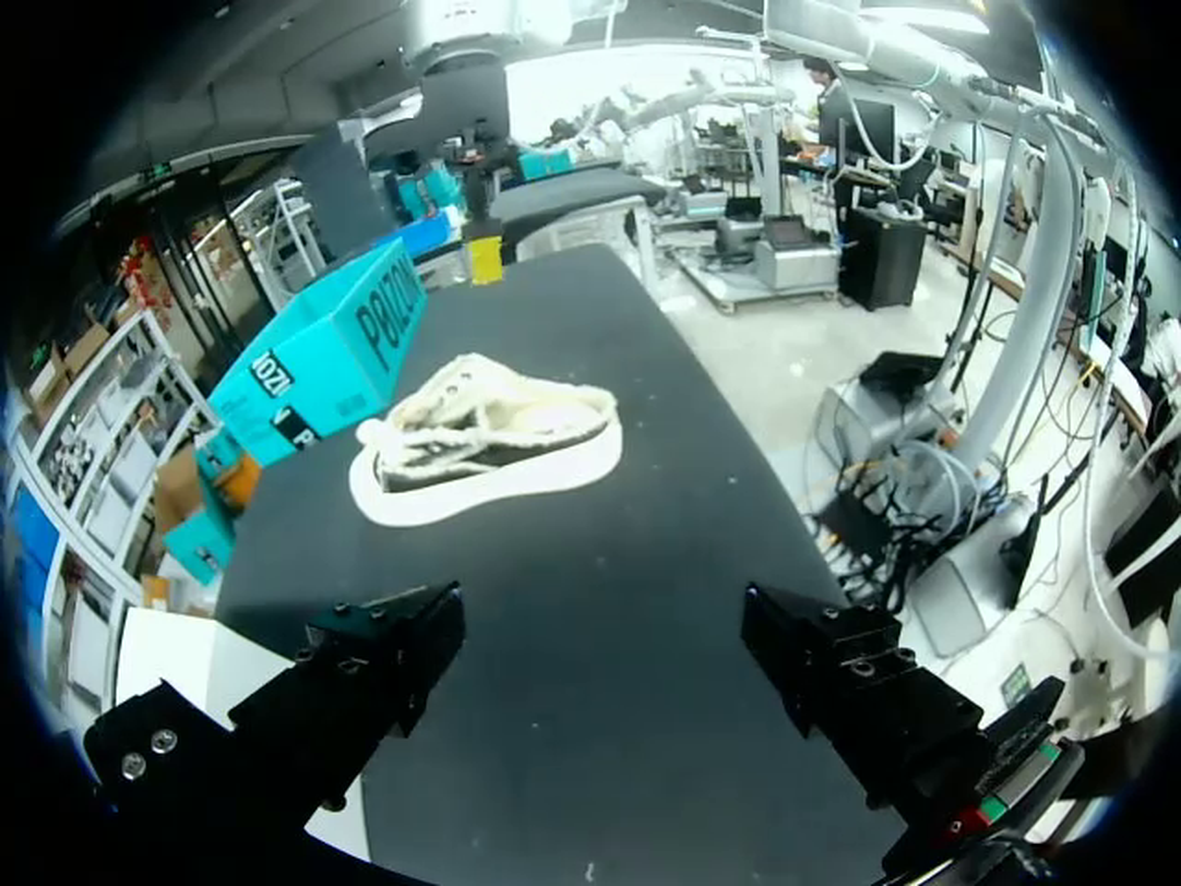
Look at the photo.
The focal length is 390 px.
If the camera fired its flash, would the teal shoebox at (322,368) catch more of that light than the shoe?
Options: yes | no
Answer:
no
Does the teal shoebox fail to be nearer the lens than the shoe?
Options: yes | no
Answer:
yes
A puck slides from the teal shoebox horizontally toward the right border of the image. Will it go over the image's central vertical line?
Options: no | yes
Answer:
yes
